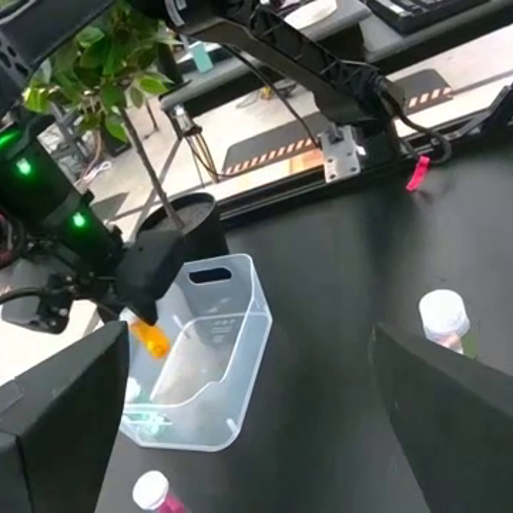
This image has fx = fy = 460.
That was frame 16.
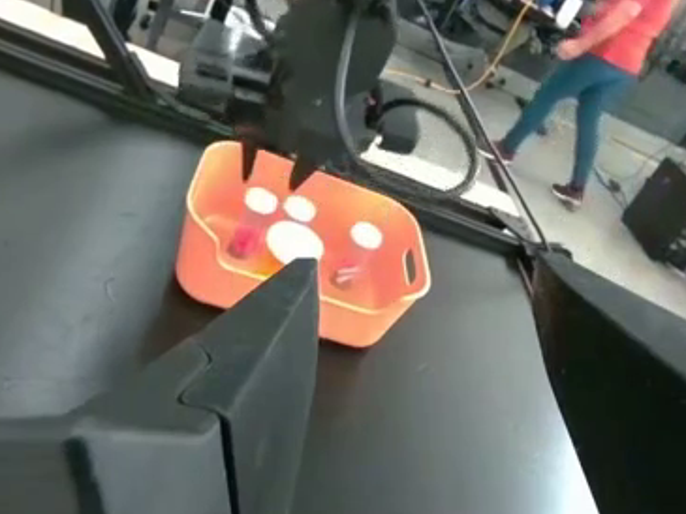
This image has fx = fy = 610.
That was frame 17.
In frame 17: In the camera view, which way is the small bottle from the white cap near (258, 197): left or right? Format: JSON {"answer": "right"}
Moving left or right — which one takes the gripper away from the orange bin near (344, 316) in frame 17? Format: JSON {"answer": "right"}
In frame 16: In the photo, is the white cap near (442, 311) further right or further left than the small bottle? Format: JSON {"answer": "right"}
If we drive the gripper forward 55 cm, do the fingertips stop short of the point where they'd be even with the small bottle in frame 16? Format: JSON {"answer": false}
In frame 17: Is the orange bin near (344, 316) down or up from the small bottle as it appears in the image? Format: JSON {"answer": "down"}
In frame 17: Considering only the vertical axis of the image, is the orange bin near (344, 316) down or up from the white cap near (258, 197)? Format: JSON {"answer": "down"}
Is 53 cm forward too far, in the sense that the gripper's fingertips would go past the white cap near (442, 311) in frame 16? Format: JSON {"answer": true}
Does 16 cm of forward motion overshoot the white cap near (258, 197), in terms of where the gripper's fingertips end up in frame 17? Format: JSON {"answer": false}
